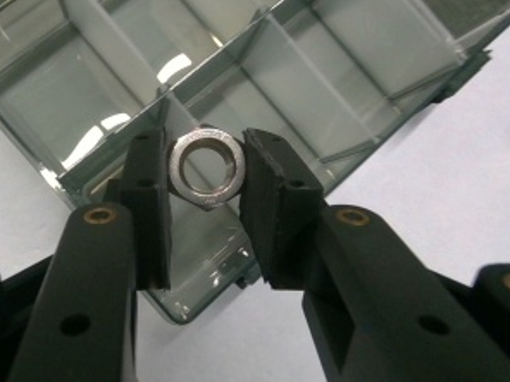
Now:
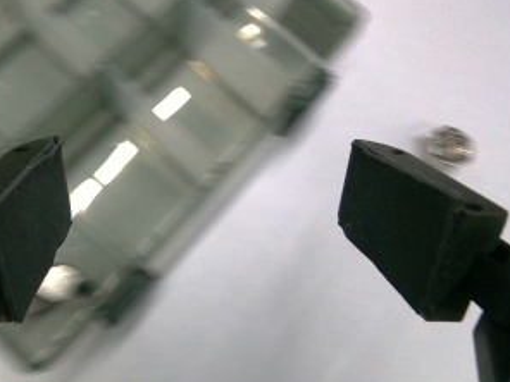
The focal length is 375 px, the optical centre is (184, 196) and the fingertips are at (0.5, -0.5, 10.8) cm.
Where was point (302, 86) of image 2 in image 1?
[461, 65]
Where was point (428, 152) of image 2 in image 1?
out of view
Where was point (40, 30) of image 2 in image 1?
out of view
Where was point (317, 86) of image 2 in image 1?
[468, 67]
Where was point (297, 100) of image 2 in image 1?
[451, 80]
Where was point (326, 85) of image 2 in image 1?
[476, 66]
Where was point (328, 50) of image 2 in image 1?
[471, 29]
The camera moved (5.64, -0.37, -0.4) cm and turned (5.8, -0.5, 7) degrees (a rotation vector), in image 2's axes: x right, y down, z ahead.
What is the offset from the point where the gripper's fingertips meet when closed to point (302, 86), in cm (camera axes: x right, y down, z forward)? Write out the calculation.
In image 1: (461, 65)
Lens distortion: small
Without the rotation = (461, 65) rotated by (-5.8, 0.5, -7) degrees = (441, 74)
Parallax in x = 441 - 302 = 139 px
Pixels from centre = 441 - 184 = 257 px
Depth = (focal length × move right - pixels from centre × move ahead) / parallax = (375 × 5.64 - 257 × (-0.4)) / 139 = (2115 - (-102.8)) / 139 = 2217.8 / 139 = 16.0 cm
Right of the camera = (x - centre x) × depth / focal length = (302 - 184) × 16.0 / 375 = 5.0 cm
Down from the camera = (y - centre y) × depth / focal length = (86 - 196) × 16.0 / 375 = -4.7 cm
From the fingertips = (right, down, depth) - fingertips = (5.0, -4.7, 16.0) - (0.5, -0.5, 10.8) = (4.5, -4.2, 5.2) cm
Between the fingers? no
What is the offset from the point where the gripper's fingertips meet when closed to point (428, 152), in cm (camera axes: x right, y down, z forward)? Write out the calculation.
In image 1: out of view, so can't triangulate
Depth ≈ 19.2 cm
Right of the camera = (x - centre x) × depth / focal length = (428 - 184) × 19.2 / 375 = 12.5 cm
Down from the camera = (y - centre y) × depth / focal length = (152 - 196) × 19.2 / 375 = -2.3 cm
From the fingertips = (right, down, depth) - fingertips = (12.5, -2.3, 19.2) - (0.5, -0.5, 10.8) = (12.0, -1.8, 8.4) cm
Between the fingers? no
